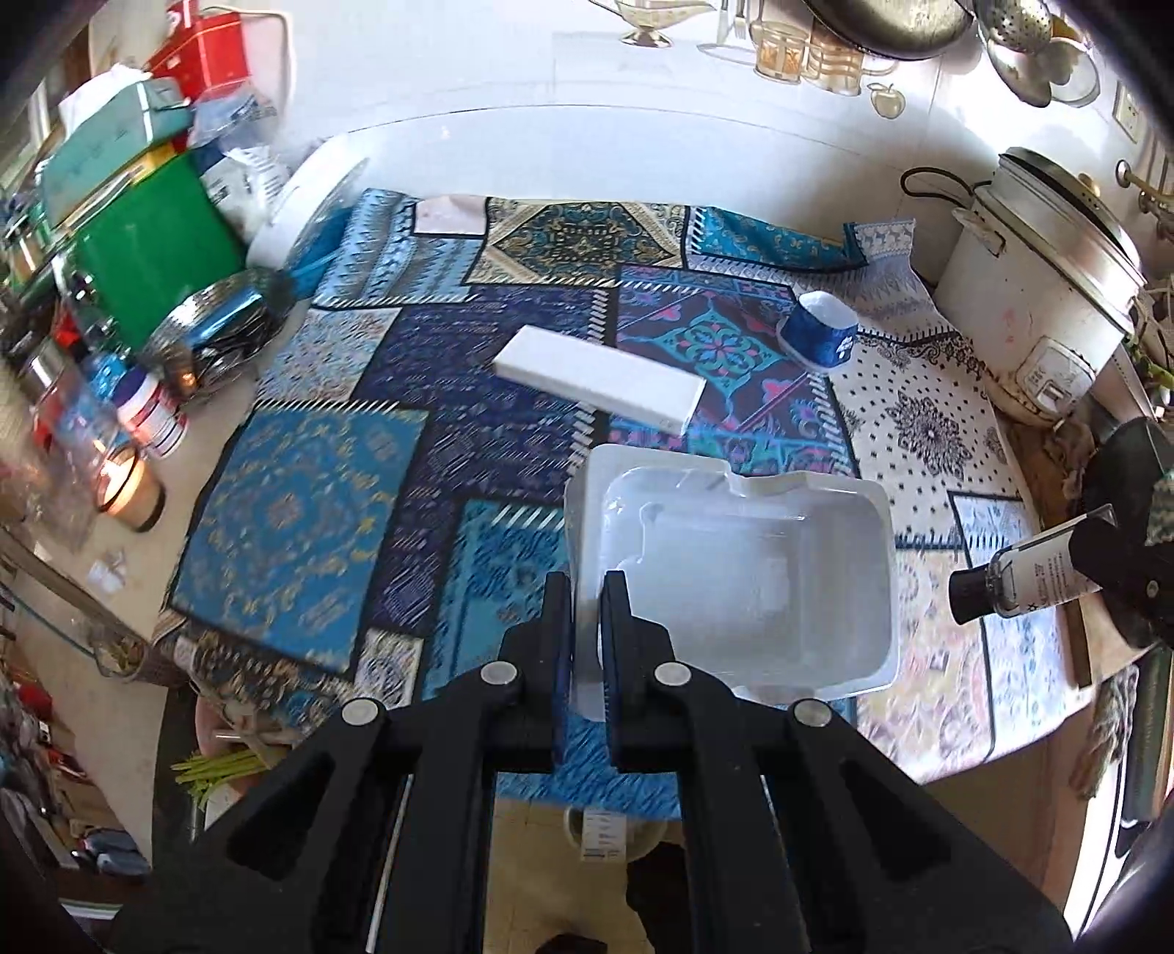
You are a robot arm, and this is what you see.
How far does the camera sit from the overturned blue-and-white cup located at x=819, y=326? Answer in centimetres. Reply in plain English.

It's 33.1 cm away.

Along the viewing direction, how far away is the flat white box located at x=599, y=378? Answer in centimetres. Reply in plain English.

32.5 cm, roughly.

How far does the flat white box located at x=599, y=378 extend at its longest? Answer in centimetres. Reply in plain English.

It's 15.6 cm long.

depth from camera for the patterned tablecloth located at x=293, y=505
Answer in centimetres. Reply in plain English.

Around 27.9 cm.

